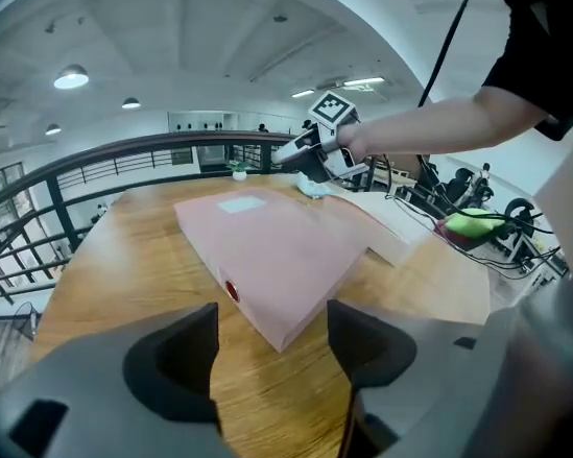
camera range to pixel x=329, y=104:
244 mm
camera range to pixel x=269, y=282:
156 mm
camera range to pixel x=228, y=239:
210 mm
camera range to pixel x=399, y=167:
4163 mm
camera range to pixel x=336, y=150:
273 mm
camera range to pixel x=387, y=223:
301 mm
